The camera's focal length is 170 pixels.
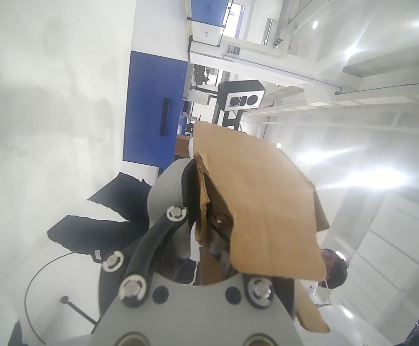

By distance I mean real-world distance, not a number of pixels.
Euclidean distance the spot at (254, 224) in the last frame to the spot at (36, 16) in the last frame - 0.32 m
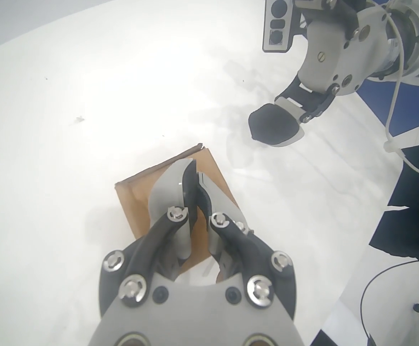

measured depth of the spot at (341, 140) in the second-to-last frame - 5.28 m
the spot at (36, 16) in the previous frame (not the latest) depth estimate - 0.17 m
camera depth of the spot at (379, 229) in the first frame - 4.12 m
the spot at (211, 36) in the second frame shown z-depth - 0.30 m
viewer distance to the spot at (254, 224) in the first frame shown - 0.08 m
